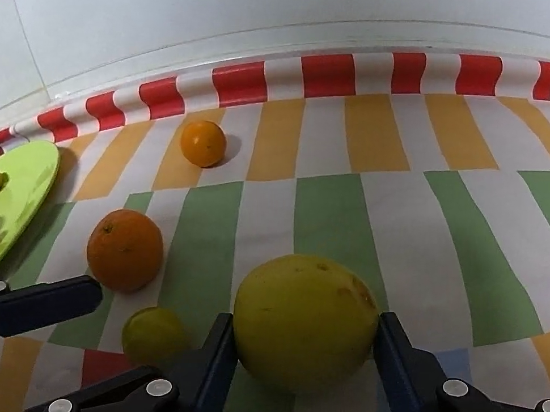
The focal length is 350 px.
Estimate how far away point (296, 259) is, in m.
0.115
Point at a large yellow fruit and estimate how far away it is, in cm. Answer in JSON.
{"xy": [305, 319], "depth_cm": 9.9}
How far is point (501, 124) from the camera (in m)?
0.240
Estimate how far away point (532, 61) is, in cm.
24.6
